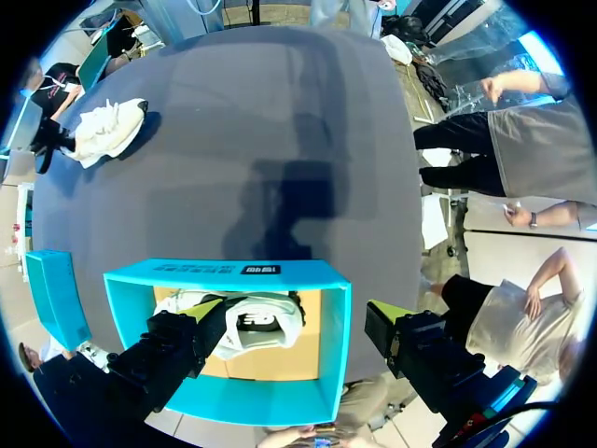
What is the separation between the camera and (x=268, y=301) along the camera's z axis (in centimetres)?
28.2

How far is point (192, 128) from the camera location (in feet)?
1.085

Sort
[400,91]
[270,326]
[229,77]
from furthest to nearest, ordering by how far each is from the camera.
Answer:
1. [400,91]
2. [229,77]
3. [270,326]

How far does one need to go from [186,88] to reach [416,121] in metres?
1.568

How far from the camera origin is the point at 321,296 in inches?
14.07

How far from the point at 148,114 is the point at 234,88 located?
22.7 centimetres

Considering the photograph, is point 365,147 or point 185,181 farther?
point 365,147

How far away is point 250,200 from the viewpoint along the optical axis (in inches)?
13.65

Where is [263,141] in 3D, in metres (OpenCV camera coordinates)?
(-0.064, -0.165, 0.345)

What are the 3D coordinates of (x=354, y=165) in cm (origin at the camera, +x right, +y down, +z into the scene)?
(11.3, -12.3, 36.3)

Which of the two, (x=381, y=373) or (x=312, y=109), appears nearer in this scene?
(x=312, y=109)

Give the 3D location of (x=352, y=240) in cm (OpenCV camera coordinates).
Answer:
(10.5, 2.3, 36.6)

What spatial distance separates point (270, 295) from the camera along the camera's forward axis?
0.968 feet

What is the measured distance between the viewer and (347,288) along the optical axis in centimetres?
22.1

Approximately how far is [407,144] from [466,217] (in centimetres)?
135.1

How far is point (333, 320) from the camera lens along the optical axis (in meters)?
0.273

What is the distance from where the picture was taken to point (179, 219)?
33.5cm

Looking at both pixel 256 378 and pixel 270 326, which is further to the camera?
pixel 256 378

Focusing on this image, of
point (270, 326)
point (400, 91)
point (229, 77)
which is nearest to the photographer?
point (270, 326)

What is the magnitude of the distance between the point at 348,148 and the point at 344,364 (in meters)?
0.377

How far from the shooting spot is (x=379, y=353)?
38.2 centimetres

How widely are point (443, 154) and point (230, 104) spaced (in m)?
1.653

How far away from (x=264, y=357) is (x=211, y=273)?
0.240 metres
